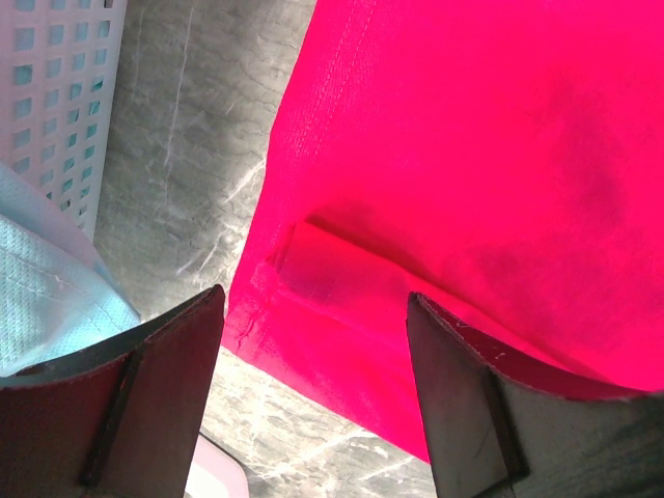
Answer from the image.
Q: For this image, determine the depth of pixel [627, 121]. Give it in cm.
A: 12.8 cm
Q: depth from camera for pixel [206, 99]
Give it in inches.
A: 6.8 in
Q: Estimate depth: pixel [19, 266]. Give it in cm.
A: 10.9 cm
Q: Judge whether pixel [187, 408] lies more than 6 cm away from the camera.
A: yes
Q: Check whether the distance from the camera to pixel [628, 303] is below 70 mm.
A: no
